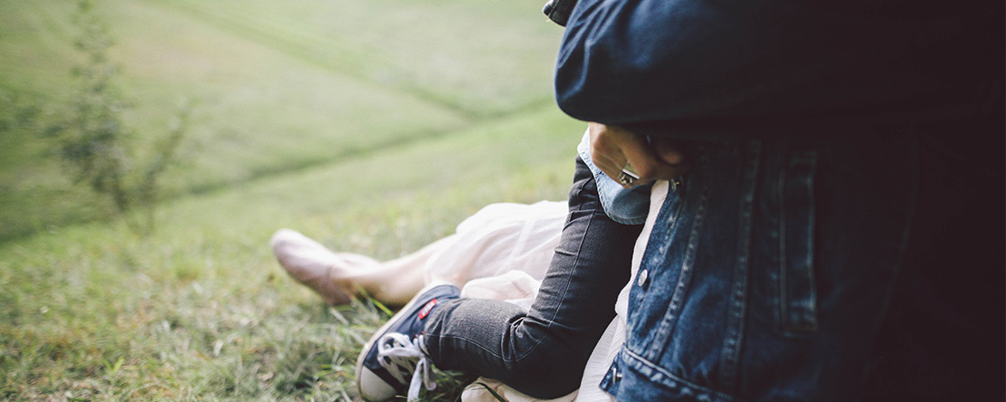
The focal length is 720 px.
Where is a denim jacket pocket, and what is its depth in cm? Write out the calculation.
Position in the image: (797, 246)
Opposite edges: (797, 332), (801, 151)
Apparent span = sqrt((801 - 797)**2 + (332 - 151)**2) = 181 px
Real span ~ 20.0 cm
Distance = focal length * real span / apparent span = 720 * 20.0 / 181 = 79.6 cm
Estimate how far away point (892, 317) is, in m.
0.798
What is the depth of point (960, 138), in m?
0.770
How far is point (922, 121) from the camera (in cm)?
76.5
